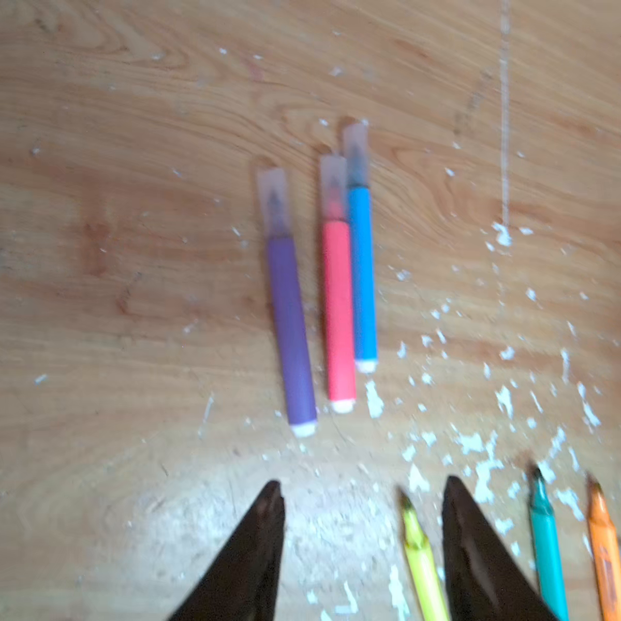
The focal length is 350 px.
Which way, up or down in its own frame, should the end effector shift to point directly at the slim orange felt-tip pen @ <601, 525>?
Down

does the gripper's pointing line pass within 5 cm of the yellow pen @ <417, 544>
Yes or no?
No

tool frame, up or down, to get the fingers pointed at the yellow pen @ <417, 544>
Down

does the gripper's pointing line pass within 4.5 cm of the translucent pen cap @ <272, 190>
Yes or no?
No

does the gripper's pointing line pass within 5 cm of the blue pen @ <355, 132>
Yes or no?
No

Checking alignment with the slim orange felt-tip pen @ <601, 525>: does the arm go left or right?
Right

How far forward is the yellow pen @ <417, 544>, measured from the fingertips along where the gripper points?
6.0 cm

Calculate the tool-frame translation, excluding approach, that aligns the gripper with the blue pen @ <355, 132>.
0.3 cm right / 7.7 cm up

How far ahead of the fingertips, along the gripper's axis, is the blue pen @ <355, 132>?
16.4 cm

